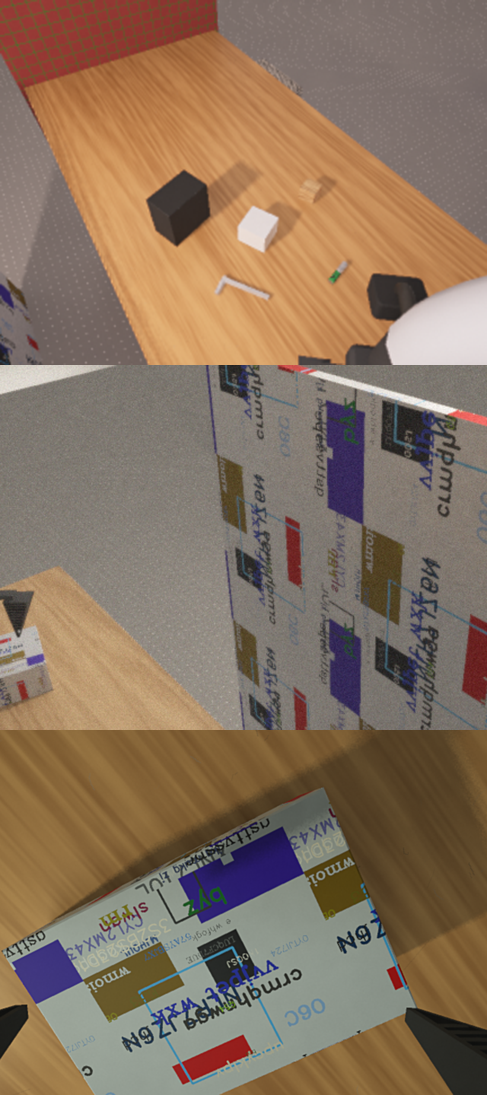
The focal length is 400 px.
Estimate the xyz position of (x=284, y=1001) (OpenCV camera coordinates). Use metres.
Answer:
(0.016, 0.035, 0.161)

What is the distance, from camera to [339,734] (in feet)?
0.604

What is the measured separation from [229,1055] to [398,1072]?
0.362 feet

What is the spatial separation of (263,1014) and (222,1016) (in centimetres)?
1.6

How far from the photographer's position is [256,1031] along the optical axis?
6.43 inches

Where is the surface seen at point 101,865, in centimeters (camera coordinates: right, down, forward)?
(-6.8, -2.2, 19.1)

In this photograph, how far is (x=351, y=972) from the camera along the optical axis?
160 mm

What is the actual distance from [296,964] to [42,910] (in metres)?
0.126

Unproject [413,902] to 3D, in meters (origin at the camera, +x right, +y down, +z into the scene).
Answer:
(0.083, -0.005, 0.203)

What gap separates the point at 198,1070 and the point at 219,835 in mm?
105

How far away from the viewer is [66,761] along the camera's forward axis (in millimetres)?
180

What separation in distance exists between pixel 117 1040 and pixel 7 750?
13.8cm

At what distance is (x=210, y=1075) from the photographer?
167mm

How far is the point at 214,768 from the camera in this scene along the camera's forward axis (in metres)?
0.184

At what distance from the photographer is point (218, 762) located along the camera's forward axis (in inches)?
7.23

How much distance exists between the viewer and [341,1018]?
0.164 m

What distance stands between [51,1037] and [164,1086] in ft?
0.266

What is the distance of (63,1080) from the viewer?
0.704ft
